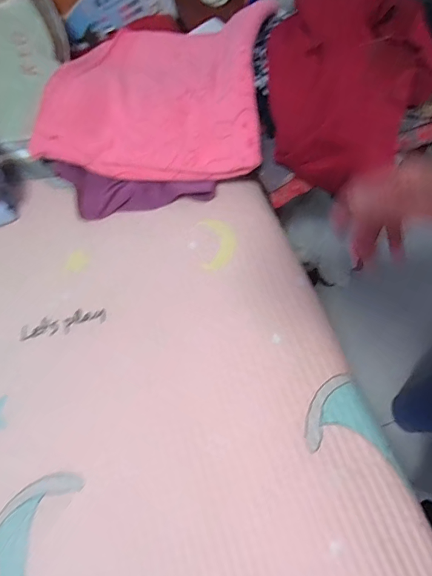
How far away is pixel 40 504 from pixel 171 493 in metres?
0.137

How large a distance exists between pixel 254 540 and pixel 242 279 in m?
0.293

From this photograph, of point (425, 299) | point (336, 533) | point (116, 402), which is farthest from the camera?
point (425, 299)

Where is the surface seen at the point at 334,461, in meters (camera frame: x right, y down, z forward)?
(0.125, 0.182, 0.400)

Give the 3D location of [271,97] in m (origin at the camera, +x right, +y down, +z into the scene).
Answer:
(0.070, -0.242, 0.487)

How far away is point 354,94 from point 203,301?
0.300 metres

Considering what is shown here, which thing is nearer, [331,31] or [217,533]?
[217,533]

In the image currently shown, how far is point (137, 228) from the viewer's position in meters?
0.542

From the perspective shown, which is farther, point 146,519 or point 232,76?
point 232,76

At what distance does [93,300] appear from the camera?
508 millimetres

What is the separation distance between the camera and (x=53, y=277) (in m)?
0.529

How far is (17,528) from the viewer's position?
0.392m

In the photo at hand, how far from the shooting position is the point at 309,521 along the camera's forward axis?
381mm

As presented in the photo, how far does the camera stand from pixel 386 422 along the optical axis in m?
0.924

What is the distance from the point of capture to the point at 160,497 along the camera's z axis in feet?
1.328

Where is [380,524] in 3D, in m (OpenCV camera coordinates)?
(0.162, 0.233, 0.373)

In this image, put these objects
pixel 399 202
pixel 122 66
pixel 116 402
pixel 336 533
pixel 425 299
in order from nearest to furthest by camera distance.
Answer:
pixel 399 202, pixel 336 533, pixel 116 402, pixel 122 66, pixel 425 299

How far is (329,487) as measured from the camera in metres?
0.390

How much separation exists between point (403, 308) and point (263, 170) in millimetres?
612

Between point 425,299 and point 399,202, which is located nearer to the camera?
point 399,202

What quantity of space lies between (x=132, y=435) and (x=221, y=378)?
119mm

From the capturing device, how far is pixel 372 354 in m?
0.955

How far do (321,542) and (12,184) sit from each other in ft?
2.028
